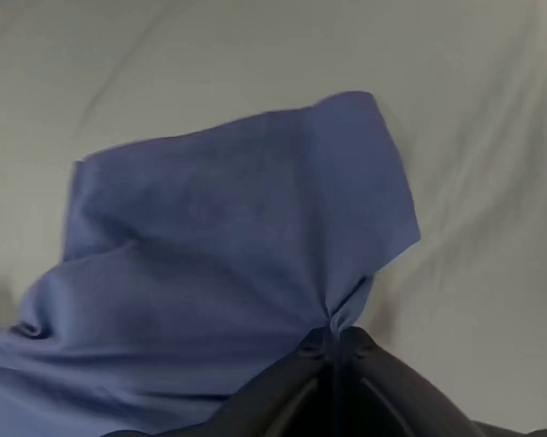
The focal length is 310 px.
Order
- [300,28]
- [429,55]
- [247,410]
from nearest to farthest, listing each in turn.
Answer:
[247,410] < [429,55] < [300,28]

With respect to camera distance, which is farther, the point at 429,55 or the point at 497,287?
the point at 429,55

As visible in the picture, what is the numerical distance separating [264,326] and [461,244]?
0.290 ft

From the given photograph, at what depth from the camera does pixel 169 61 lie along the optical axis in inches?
6.95

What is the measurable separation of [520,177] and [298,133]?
11.3 centimetres

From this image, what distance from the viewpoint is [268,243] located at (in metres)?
0.12

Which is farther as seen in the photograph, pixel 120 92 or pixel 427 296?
pixel 120 92

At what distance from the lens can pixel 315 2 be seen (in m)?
0.18

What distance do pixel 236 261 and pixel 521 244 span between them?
0.417 feet

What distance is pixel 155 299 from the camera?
0.13 m

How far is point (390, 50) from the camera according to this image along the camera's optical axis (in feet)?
0.50

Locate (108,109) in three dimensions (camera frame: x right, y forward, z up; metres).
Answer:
(-0.107, 0.171, 0.066)

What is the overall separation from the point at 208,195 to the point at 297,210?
0.04 m

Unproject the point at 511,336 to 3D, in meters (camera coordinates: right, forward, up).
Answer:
(0.096, 0.093, -0.052)

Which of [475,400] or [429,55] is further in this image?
[429,55]

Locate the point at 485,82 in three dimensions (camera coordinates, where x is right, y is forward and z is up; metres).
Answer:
(0.121, 0.136, 0.080)

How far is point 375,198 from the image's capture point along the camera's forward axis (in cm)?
12.4

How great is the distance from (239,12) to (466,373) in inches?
9.79

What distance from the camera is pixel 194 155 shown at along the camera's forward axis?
145mm

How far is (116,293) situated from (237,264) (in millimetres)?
61

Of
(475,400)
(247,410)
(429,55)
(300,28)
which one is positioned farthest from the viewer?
(300,28)

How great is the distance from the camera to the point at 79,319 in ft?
0.43

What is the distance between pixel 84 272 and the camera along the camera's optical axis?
5.43 inches
